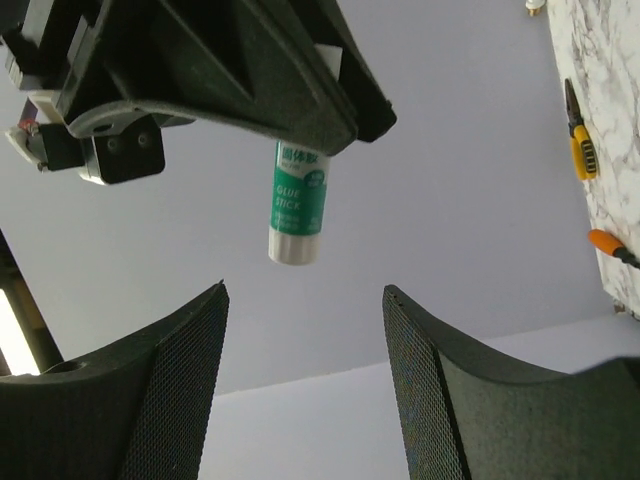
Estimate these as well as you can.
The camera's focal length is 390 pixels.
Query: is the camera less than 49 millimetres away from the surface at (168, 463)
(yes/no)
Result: No
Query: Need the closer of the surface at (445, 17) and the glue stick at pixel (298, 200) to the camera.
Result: glue stick at pixel (298, 200)
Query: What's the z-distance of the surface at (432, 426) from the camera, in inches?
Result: 3.4
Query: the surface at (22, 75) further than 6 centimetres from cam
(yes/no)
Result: Yes
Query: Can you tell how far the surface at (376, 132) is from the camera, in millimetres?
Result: 131
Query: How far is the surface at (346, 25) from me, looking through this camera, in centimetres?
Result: 13.2
